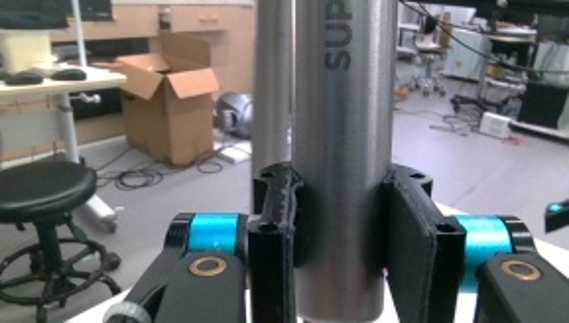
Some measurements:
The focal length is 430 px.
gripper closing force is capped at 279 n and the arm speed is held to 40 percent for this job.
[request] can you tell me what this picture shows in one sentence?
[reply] a gripper with black fingers and shiny blue parts is around a silver metal cylinder in a cluttered lab, with an open cardboard box and a black stool behind it.
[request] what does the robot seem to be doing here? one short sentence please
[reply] it seems to be gripping an upright metal cylinder between its two fingers.
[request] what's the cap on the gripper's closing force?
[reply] 279 n
[request] The point at (508, 44) to the spot at (343, 91), how far?
[reply] The vector from the point at (508, 44) to the spot at (343, 91) has a length of 4.67m.
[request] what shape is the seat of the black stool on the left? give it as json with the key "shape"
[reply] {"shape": "round"}
